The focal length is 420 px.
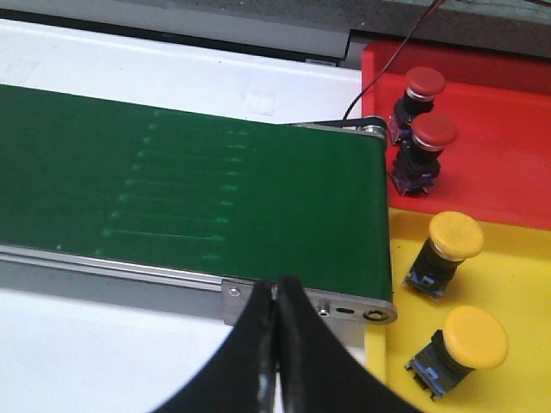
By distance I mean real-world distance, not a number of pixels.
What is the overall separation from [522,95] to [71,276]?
0.524 meters

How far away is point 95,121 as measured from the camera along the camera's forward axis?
349 mm

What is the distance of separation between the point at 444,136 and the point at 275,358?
12.27 inches

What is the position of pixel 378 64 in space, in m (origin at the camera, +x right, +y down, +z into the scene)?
(0.125, -0.157, 0.506)

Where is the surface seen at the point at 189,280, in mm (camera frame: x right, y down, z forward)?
(-54, 54, 276)

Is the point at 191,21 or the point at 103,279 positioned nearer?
the point at 103,279

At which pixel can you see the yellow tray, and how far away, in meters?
(525, 292), 0.351 meters

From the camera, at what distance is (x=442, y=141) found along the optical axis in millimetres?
349

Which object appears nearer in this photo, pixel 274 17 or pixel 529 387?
pixel 529 387

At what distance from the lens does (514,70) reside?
1.627 feet

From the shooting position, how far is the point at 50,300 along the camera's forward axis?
328 mm

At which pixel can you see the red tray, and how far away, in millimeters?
[509, 164], 442 millimeters

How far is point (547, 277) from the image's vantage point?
0.361 meters

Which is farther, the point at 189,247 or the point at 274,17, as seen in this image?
the point at 274,17

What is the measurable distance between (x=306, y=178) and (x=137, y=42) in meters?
0.340

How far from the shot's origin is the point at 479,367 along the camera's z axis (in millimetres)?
240

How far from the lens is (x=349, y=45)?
0.516 meters

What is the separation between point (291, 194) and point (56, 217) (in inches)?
6.45

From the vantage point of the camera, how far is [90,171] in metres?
0.317

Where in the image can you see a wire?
(387, 64)
